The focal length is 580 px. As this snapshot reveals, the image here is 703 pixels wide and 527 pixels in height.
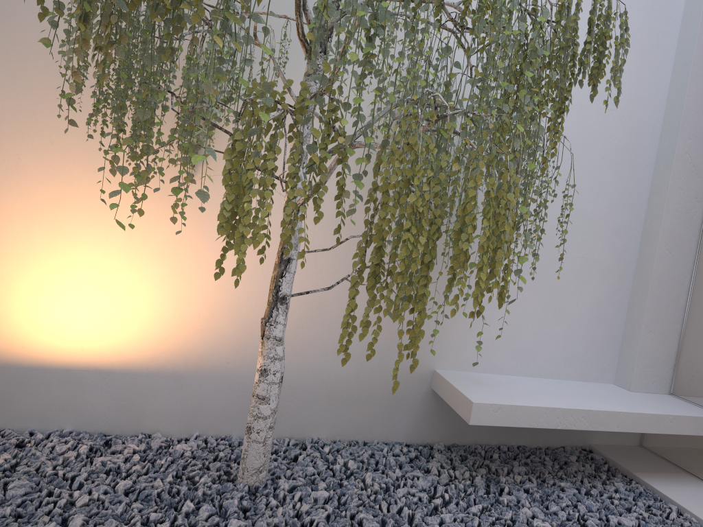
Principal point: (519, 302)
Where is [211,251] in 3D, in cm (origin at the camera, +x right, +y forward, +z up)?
(-142, 269, 24)

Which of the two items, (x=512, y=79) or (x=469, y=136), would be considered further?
(x=469, y=136)

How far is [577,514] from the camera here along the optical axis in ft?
8.20

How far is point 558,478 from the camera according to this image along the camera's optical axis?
2970 millimetres

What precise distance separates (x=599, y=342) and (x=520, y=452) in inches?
32.1

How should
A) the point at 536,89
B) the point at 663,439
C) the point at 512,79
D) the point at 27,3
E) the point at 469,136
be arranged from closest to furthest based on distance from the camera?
the point at 536,89 → the point at 512,79 → the point at 469,136 → the point at 27,3 → the point at 663,439

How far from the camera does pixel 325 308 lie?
9.54 feet

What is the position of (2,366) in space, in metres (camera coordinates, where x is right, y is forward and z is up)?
(-2.16, 2.44, -0.27)

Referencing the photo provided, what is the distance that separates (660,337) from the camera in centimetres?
348

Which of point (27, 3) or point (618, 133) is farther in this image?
point (618, 133)

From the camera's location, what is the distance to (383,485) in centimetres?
249

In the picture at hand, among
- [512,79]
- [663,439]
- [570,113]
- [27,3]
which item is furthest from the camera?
[663,439]

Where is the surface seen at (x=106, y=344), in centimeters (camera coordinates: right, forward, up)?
(-181, 257, -19)

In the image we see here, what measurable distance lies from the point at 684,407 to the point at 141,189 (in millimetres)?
2909

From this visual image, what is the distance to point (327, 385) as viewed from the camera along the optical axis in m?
2.95

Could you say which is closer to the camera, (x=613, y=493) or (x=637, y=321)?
(x=613, y=493)

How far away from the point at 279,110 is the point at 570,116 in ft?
6.91

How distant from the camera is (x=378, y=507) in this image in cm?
231

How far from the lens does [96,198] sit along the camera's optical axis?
250 centimetres

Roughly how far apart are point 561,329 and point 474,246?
2.42ft

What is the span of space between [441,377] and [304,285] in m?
0.84

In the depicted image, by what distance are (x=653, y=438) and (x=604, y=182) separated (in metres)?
1.63

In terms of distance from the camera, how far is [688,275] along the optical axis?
3505mm
